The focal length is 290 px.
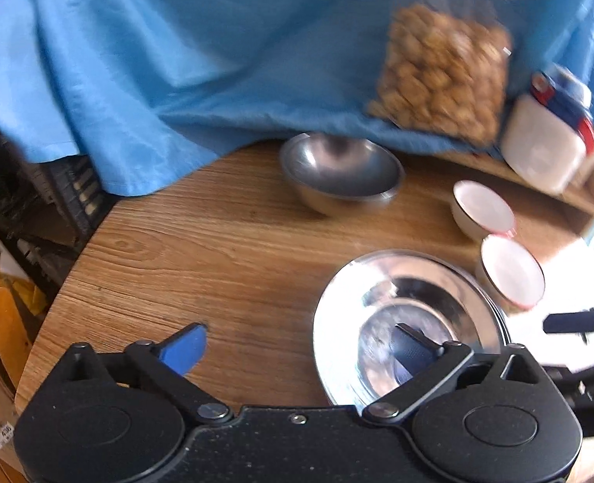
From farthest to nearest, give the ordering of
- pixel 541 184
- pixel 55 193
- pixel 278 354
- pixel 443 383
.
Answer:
pixel 541 184
pixel 55 193
pixel 278 354
pixel 443 383

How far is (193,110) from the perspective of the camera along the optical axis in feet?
1.046

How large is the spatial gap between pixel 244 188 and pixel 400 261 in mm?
192

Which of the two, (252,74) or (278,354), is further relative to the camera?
(252,74)

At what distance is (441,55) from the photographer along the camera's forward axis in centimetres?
22.9

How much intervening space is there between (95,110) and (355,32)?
31.3 cm

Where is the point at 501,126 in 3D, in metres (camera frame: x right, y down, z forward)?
(0.264, -0.154, 0.288)

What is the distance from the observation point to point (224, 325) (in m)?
0.216

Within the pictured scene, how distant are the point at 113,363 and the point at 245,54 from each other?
0.353 meters

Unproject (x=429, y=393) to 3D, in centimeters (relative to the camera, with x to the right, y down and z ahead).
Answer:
(3.5, 3.9, 6.3)

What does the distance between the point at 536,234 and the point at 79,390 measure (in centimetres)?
48.6

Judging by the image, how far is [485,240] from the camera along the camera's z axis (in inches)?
9.65

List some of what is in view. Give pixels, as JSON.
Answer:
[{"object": "top steel plate", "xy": [409, 319]}]

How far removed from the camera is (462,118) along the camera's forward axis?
271 millimetres

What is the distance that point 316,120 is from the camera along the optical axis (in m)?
0.307

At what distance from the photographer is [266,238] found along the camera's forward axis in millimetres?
279

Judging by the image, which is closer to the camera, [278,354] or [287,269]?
[278,354]

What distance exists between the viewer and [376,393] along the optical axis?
0.175 metres
